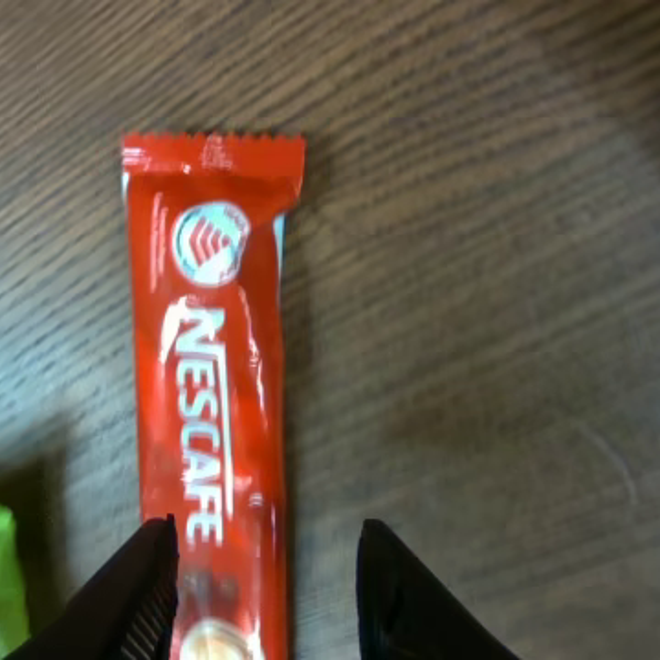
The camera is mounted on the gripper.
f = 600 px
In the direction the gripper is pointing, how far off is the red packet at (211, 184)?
1.5 inches
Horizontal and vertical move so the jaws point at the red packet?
left: 0.4 inches and up: 2.0 inches
